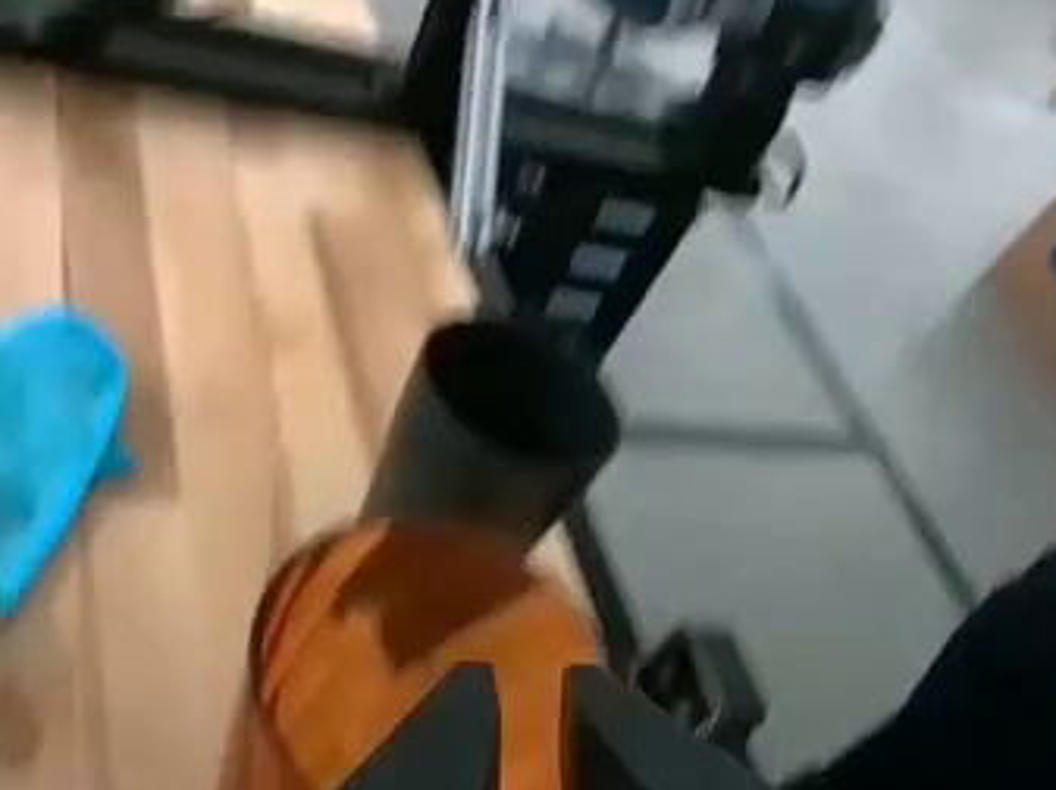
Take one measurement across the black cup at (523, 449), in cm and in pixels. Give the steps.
Actual size ~ 7.2 cm
Opposite edges: (398, 406), (593, 474)
Size in pixels = sqrt((593 - 398)**2 + (474 - 406)**2) = 207 px
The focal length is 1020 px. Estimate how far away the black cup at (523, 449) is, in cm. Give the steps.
Depth = focal length * actual size / size in pixels = 1020 * 7.2 / 207 = 35.5 cm
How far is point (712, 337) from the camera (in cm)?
232.6
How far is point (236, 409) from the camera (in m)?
0.48
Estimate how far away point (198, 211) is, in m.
0.56
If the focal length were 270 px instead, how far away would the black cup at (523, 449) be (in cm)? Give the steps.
Depth = focal length * actual size / size in pixels = 270 * 7.2 / 207 = 9.4 cm
